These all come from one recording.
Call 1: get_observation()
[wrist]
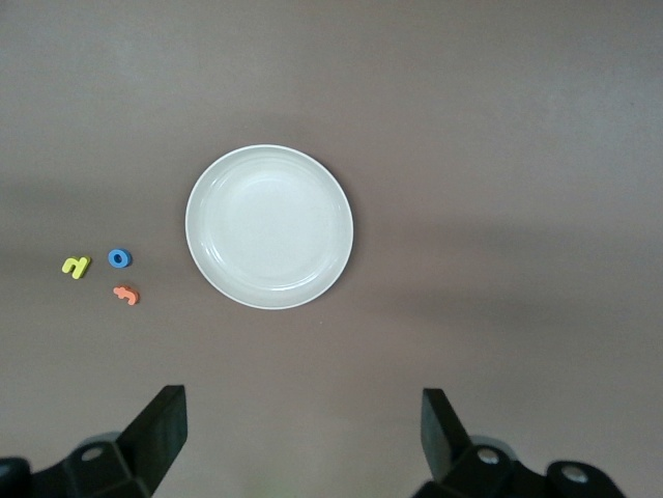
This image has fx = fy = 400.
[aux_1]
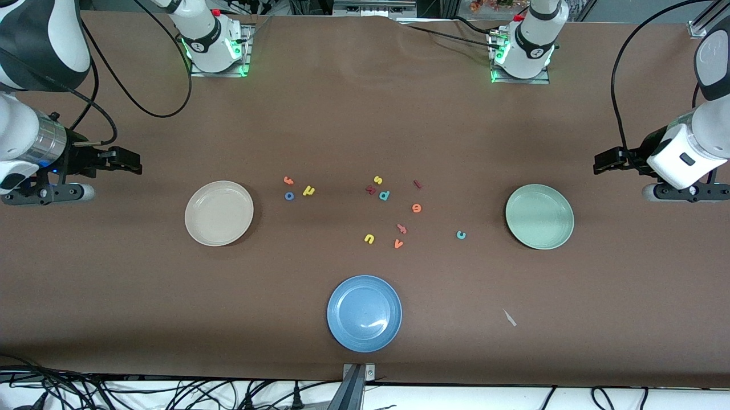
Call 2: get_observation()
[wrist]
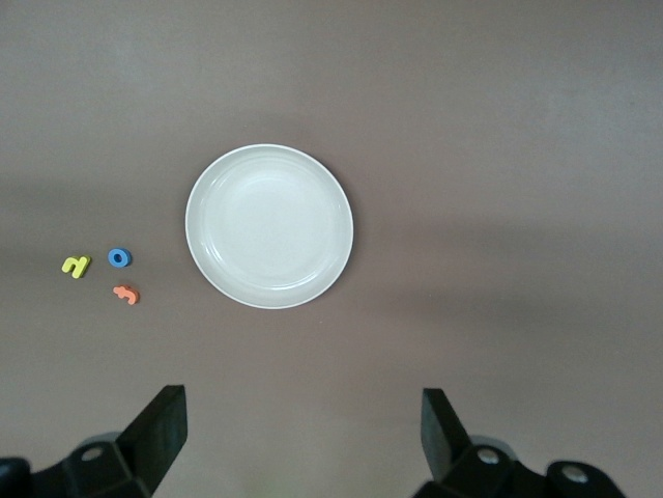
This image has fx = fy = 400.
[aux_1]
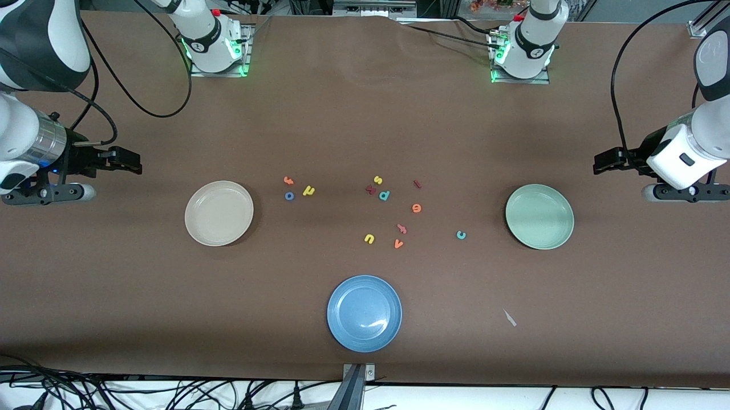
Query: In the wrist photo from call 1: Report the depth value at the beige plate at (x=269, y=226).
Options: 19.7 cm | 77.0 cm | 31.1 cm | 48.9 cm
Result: 48.9 cm
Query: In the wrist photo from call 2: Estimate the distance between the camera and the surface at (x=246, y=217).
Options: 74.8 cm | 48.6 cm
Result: 48.6 cm
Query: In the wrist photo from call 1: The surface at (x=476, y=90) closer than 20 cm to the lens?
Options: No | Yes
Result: No
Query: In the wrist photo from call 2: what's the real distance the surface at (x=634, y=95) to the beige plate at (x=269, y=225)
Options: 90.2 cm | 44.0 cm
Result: 44.0 cm
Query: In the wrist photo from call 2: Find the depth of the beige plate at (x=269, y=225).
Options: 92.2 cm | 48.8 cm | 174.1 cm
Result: 48.8 cm
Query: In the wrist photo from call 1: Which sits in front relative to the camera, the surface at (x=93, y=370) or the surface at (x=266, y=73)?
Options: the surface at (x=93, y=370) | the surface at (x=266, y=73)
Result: the surface at (x=266, y=73)
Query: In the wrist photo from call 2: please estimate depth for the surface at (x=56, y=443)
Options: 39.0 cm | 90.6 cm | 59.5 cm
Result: 59.5 cm
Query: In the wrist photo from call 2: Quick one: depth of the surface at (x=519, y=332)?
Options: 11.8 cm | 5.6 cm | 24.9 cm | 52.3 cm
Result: 52.3 cm
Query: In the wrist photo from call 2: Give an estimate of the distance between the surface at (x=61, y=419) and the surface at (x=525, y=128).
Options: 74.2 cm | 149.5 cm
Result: 74.2 cm
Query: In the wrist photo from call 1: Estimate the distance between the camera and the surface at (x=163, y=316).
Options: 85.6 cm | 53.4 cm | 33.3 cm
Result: 53.4 cm
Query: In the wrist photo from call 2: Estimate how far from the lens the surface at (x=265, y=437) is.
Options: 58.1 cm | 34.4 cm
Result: 58.1 cm
